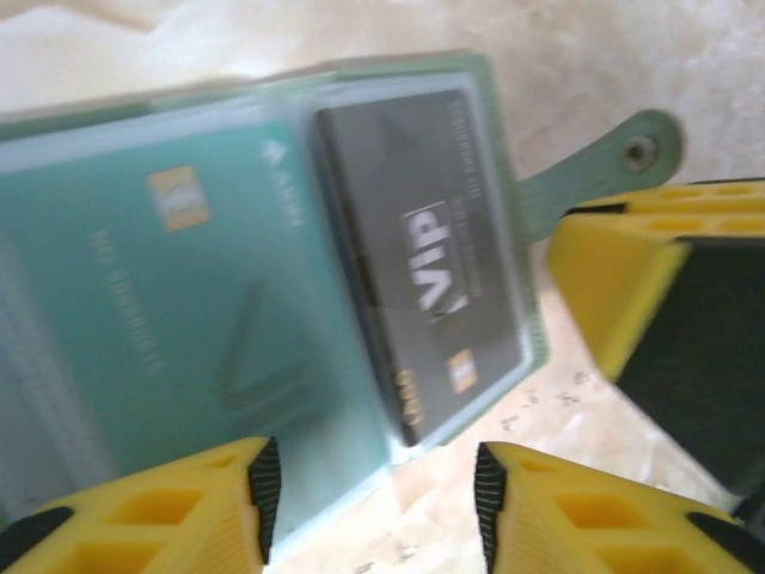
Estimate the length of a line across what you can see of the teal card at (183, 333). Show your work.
Real size: about 6.4 cm
Opposite edges: (27, 363), (347, 303)
Size in the image = sqrt((347 - 27)^2 + (363 - 303)^2) = 326 px
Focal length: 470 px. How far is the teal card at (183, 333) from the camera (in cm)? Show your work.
Distance from the camera = focal length * real size / size in the image = 470 * 6.4 / 326 = 9.2 cm
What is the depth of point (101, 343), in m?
0.083
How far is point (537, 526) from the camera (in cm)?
6.3
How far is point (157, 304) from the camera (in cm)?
8.9
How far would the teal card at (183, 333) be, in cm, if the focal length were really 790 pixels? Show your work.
Distance from the camera = focal length * real size / size in the image = 790 * 6.4 / 326 = 15.5 cm
